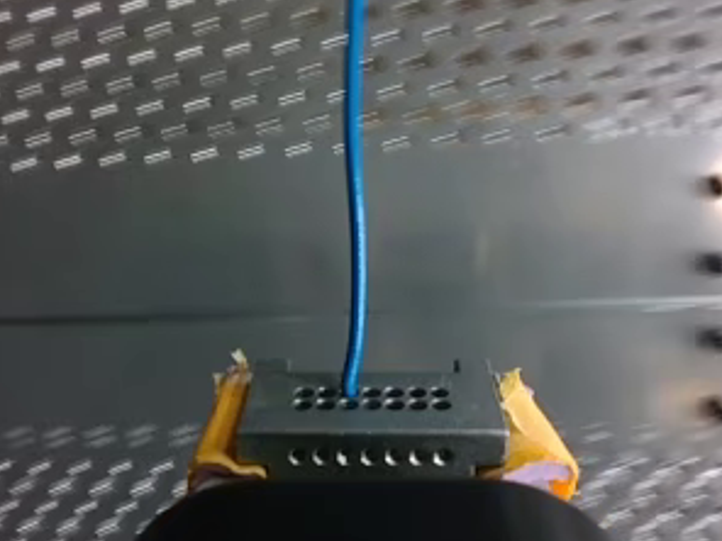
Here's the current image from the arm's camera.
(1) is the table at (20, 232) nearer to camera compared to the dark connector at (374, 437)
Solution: Nope.
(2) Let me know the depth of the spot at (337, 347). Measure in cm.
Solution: About 31.1 cm.
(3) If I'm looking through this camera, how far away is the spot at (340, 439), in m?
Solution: About 0.108 m.
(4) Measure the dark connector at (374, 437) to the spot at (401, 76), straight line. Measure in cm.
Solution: About 20.9 cm.
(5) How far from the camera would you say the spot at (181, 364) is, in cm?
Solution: About 32.1 cm.
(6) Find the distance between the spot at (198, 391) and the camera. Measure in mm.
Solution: About 322 mm.
